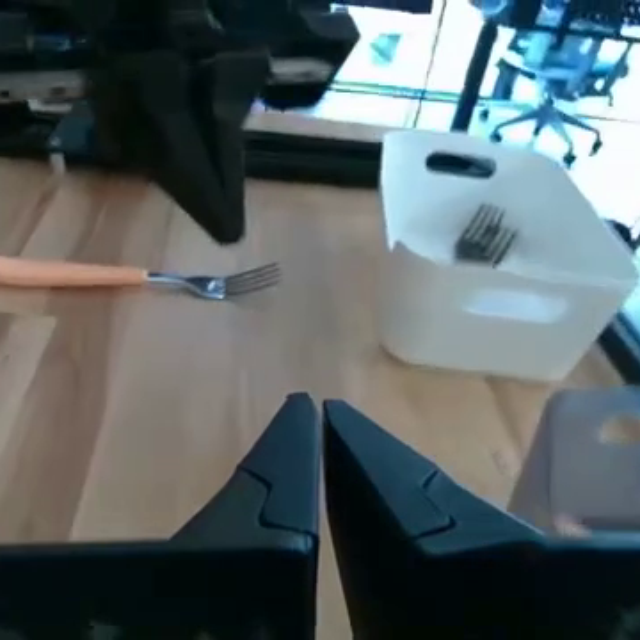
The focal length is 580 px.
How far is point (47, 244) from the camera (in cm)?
42.4
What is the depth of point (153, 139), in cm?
23.8
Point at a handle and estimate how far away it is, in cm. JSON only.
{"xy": [13, 272], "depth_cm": 37.6}
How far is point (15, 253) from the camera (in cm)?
41.0
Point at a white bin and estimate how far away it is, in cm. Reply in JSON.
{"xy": [511, 319], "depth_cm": 32.8}
